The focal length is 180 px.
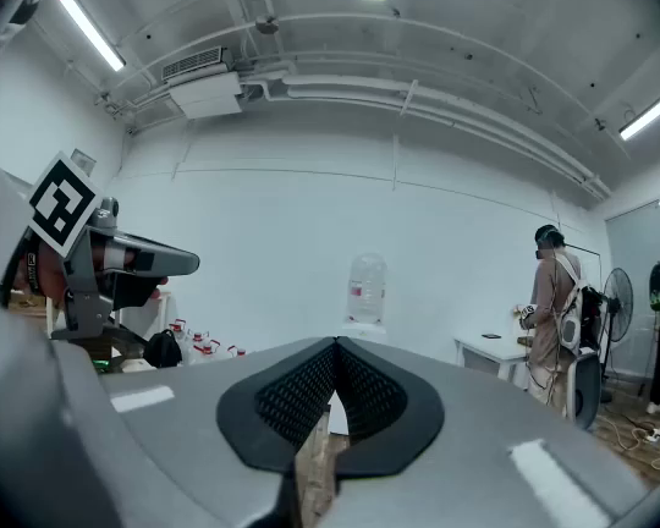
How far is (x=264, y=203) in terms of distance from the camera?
5.314ft

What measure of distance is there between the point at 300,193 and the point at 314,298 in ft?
3.096

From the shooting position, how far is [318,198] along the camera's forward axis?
1592mm

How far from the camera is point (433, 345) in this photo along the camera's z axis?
4.535 feet

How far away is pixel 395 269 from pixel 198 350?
161.3 centimetres

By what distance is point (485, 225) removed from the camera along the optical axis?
1465mm

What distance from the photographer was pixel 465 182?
1529 millimetres

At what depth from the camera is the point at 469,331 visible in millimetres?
1369

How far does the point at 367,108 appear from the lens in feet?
5.609

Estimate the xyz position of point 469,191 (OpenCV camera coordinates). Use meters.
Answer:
(1.427, -0.722, 1.514)

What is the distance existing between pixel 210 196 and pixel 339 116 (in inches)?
64.98

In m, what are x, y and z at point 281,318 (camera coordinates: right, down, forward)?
(-0.399, 0.452, 1.491)

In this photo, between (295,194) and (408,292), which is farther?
(295,194)

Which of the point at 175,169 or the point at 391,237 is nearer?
the point at 391,237

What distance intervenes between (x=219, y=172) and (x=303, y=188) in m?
1.005

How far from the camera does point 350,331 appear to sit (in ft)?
3.832

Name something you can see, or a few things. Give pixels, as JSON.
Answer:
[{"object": "clear bottle", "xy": [367, 287]}]

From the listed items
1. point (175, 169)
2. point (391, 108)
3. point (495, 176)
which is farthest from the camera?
point (175, 169)
